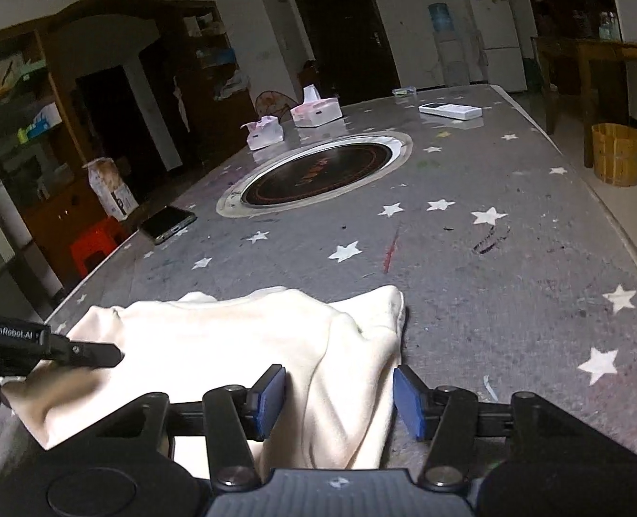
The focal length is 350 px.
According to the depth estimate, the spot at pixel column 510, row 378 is 5.8 inches from the camera.
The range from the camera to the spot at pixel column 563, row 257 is 7.9 inches.
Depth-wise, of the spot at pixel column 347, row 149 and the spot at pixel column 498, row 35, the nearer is the spot at pixel column 347, row 149.
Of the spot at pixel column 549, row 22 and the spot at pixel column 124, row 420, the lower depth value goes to the spot at pixel column 124, row 420.
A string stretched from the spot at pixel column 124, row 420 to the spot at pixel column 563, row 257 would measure 10.1 inches.
